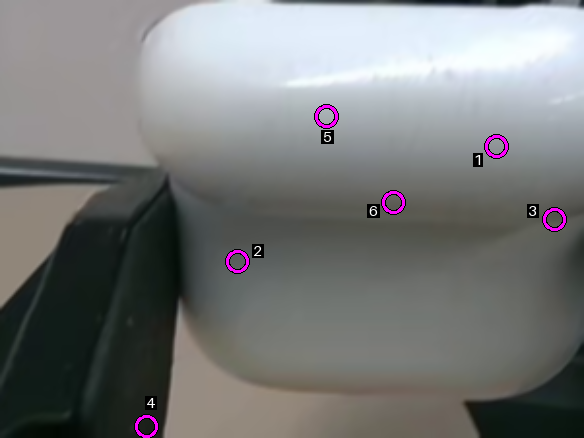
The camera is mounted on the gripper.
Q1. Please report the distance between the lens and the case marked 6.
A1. about 0.082 metres

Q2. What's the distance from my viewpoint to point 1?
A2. about 0.076 metres

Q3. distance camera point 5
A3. about 0.078 metres

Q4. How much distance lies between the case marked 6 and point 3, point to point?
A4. about 0.017 metres

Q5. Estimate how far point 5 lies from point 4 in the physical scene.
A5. about 0.035 metres

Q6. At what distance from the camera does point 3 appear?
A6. about 0.084 metres

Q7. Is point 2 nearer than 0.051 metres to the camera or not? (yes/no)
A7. no

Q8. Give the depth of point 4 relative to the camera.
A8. about 0.080 metres

